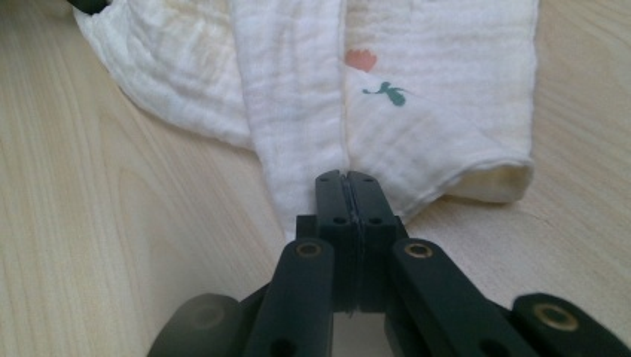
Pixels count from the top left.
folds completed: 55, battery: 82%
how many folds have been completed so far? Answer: 55 folds have been completed.
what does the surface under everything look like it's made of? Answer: light wood or wood-look laminate
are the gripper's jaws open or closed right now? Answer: the jaws are closed, or very nearly so.
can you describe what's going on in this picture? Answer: a black robotic gripper is reaching in from the bottom of the view, right at the edge of a crinkly white cloth. the cloth is folded over itself and has a few small coloured prints on it. it's all on a light, wood-grain surface.
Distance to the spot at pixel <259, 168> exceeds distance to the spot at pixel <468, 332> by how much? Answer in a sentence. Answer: Taking the spot at pixel <468, 332> as the reference, the spot at pixel <259, 168> is farther away by 7.4 cm.
